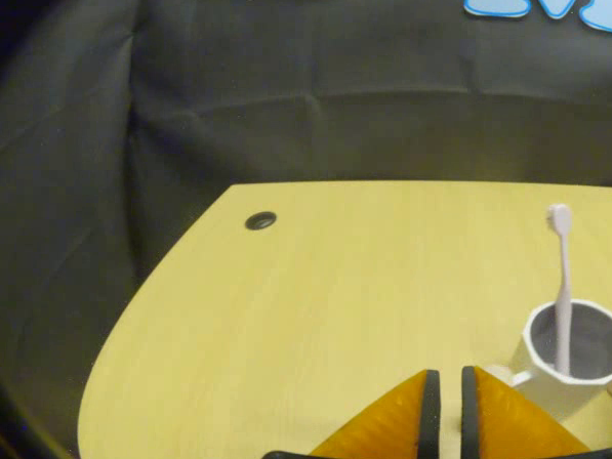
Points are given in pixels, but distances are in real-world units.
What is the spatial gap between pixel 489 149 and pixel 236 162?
57.3cm

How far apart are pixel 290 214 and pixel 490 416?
1.569 feet

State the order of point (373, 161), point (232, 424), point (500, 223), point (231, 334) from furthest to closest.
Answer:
point (373, 161)
point (500, 223)
point (231, 334)
point (232, 424)

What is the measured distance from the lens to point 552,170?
47.8 cm

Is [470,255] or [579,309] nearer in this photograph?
[579,309]

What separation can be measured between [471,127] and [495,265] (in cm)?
33.2

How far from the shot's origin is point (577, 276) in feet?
0.92

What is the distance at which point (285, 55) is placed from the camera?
0.61 meters

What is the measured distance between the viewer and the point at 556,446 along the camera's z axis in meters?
0.06

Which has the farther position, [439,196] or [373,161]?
[373,161]

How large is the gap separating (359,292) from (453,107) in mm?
423

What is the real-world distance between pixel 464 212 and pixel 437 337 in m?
0.25

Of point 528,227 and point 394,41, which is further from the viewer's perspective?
point 394,41

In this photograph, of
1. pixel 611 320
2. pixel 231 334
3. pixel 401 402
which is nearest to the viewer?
pixel 401 402

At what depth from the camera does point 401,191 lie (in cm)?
54.0

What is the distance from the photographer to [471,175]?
56.0 centimetres

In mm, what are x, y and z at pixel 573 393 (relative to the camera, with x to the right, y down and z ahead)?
(144, 118, 120)

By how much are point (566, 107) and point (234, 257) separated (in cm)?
64.0

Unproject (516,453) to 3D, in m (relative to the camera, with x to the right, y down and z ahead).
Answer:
(0.052, 0.079, 0.060)

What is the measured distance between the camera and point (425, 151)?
0.58 m

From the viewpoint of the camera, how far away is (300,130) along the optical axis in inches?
26.39

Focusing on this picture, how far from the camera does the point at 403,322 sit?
0.31m

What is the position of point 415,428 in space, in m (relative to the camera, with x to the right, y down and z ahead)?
(0.029, 0.077, 0.087)
